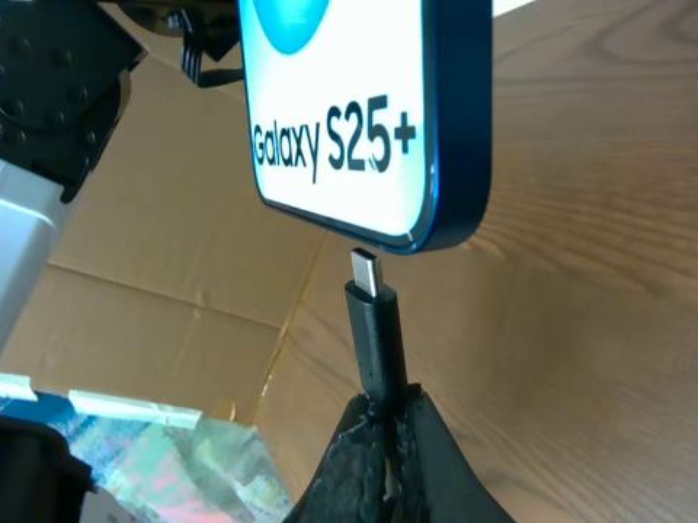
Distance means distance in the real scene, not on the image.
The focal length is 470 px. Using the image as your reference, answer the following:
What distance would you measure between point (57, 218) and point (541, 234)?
1.354 feet

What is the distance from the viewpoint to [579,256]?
422mm

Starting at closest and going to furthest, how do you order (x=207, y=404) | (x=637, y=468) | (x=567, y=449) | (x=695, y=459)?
(x=695, y=459)
(x=637, y=468)
(x=567, y=449)
(x=207, y=404)

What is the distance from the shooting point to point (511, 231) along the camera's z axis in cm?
50.9

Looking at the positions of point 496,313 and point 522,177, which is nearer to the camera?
point 496,313

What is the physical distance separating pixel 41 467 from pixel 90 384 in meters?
0.642

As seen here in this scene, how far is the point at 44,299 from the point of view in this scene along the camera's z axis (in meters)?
0.800

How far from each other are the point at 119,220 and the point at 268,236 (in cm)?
24.9

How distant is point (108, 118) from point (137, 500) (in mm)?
930

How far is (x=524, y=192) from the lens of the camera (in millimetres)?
511

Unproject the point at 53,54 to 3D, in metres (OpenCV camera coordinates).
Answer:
(-0.113, -0.079, 0.186)

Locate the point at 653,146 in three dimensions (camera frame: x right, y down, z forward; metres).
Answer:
(0.266, -0.101, 0.393)

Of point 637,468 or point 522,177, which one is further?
point 522,177

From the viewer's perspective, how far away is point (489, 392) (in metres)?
0.462

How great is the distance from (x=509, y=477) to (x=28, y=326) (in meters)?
0.777

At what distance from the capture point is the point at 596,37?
1.622 ft

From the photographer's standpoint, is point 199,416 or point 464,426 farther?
point 199,416

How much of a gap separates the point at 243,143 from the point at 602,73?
0.587 metres

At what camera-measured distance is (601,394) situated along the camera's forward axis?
36.2cm

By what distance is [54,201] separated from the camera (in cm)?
21.3

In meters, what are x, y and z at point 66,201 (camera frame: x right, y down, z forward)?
(-0.125, -0.027, 0.215)

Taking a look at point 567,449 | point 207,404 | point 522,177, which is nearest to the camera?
point 567,449

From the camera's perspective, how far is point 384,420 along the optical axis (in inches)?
3.47
